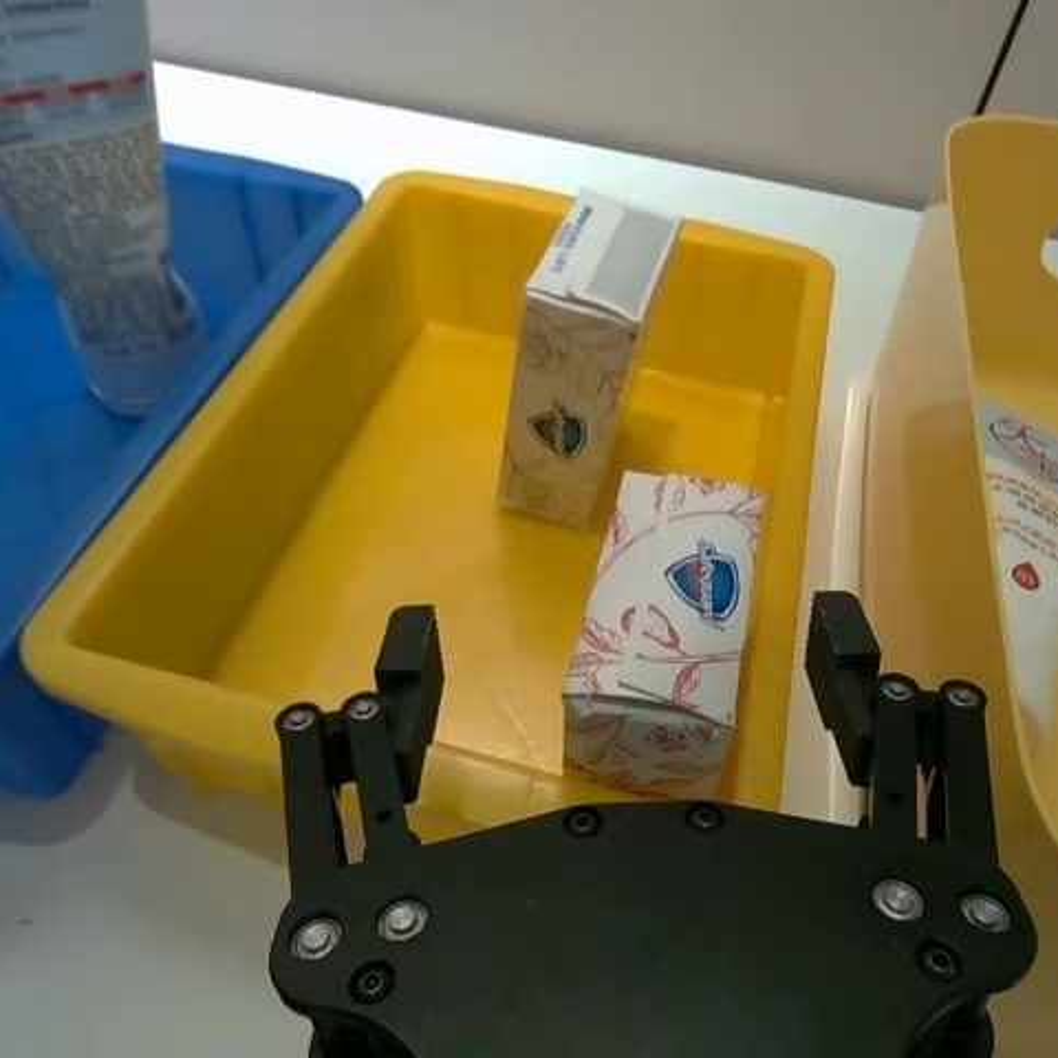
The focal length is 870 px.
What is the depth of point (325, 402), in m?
0.302
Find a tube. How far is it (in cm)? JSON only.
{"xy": [36, 87], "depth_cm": 23.1}
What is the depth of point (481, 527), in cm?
30.9
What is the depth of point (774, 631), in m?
0.221
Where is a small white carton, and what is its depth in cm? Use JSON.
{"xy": [594, 281], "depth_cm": 23.6}
